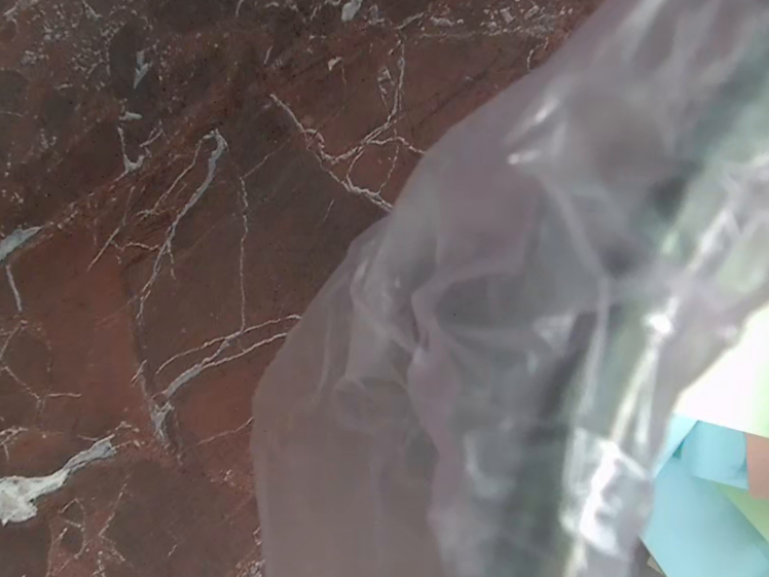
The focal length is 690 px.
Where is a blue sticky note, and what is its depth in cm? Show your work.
Position in the image: (711, 552)
Endpoints: (656, 563), (735, 509)
Apparent size = sqrt((735 - 656)^2 + (563 - 509)^2) = 96 px
Actual size: about 3.1 cm
Distance from the camera = focal length * actual size / apparent size = 690 * 3.1 / 96 = 22.3 cm
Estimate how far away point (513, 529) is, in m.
0.062
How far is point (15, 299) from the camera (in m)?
0.338
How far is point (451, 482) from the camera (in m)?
0.065
